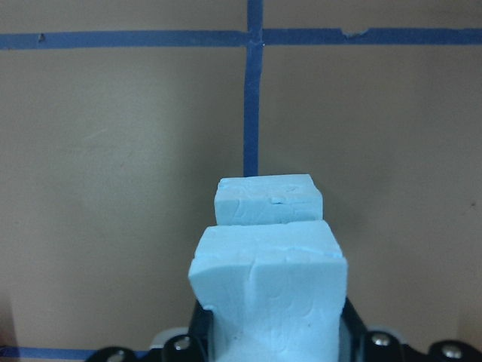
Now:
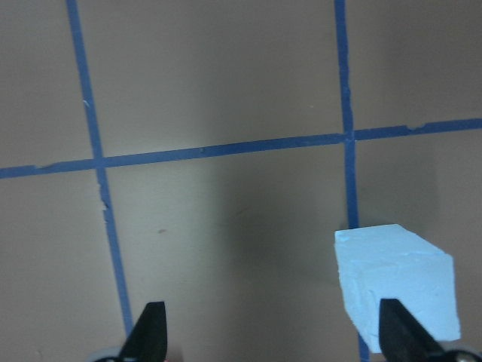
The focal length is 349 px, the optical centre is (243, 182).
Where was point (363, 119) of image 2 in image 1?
[277, 14]
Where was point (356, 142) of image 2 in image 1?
[264, 47]
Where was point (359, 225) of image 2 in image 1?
[258, 171]
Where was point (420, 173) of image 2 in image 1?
[353, 105]
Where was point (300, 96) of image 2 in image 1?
out of view
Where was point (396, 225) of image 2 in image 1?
[307, 176]
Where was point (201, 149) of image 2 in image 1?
[38, 36]
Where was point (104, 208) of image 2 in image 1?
out of view
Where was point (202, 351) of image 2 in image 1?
[44, 318]
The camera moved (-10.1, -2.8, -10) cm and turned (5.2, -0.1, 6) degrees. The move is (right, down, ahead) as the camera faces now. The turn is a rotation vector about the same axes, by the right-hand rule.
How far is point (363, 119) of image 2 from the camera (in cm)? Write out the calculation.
In image 1: (277, 14)
Lens distortion: small
With the camera's turn undone = (277, 14) rotated by (-5.2, 0.1, -6) degrees = (261, 49)
Disparity in x = 261 - 363 = -102 px
Pixels from centre = 261 - 243 = 18 px
Depth = (focal length * move right - pixels from centre * move ahead) / disparity = (349 * (-10.1) - 18 * (-10)) / (-102) = (-3524.9 - (-180)) / (-102) = -3344.9 / (-102) = 32.8 cm
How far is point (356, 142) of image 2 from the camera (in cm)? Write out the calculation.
In image 1: (264, 47)
Lens distortion: small
With the camera's turn undone = (264, 47) rotated by (-5.2, 0.1, -6) degrees = (252, 81)
Disparity in x = 252 - 356 = -104 px
Pixels from centre = 252 - 243 = 9 px
Depth = (focal length * move right - pixels from centre * move ahead) / disparity = (349 * (-10.1) - 9 * (-10)) / (-104) = (-3524.9 - (-90)) / (-104) = -3434.9 / (-104) = 33.0 cm
